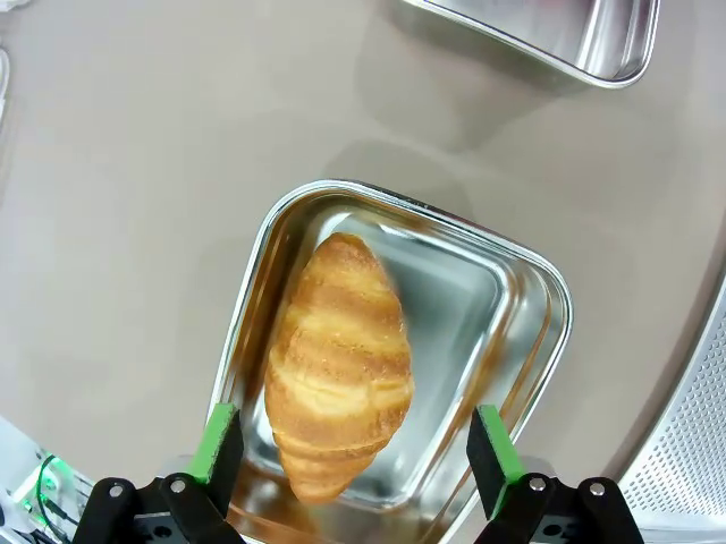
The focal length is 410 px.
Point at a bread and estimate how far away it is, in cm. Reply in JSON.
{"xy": [339, 363], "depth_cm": 16.9}
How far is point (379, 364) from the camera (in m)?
0.174
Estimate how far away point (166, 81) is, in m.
0.185
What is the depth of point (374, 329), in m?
0.174
